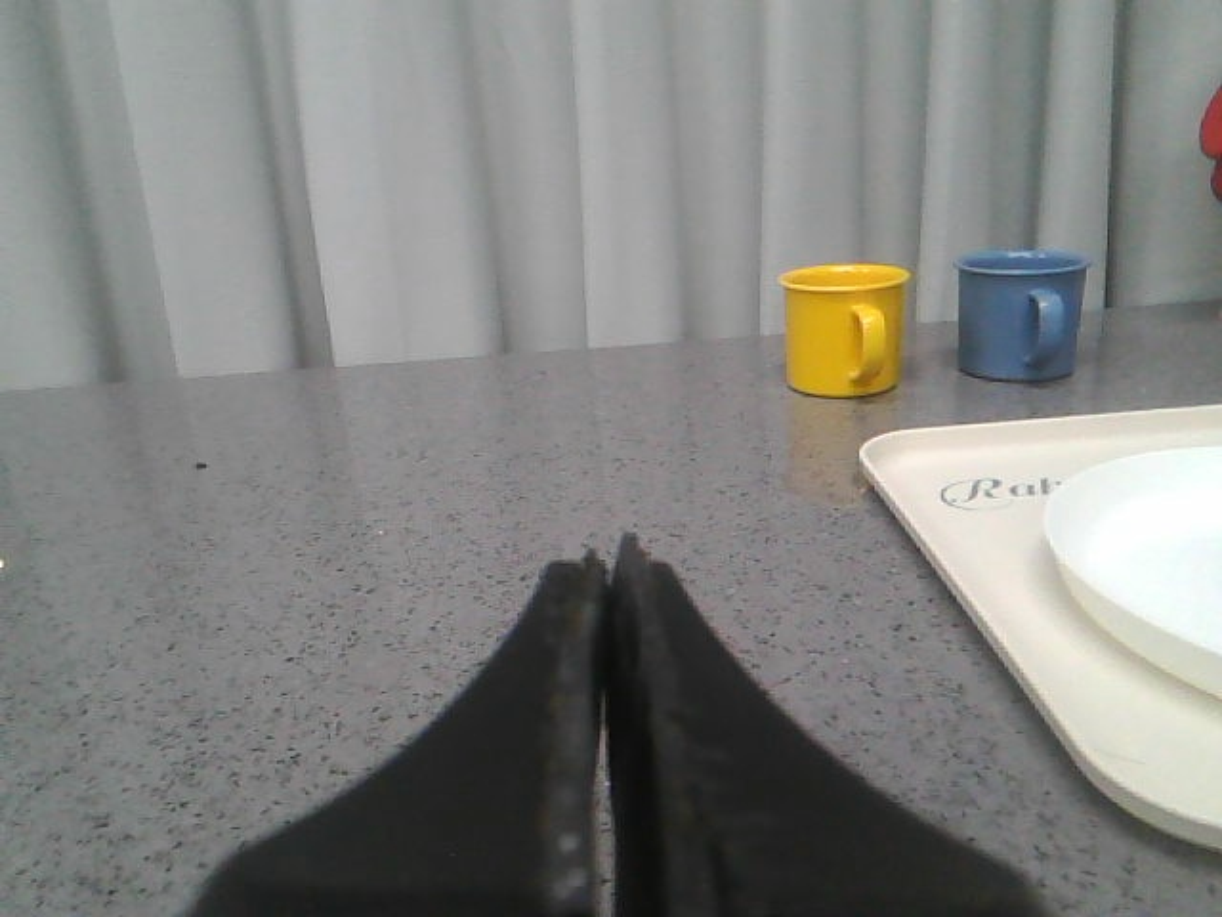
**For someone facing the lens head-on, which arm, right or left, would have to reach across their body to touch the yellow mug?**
right

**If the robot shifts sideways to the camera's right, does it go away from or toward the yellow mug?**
toward

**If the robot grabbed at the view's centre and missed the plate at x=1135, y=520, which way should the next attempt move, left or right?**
right

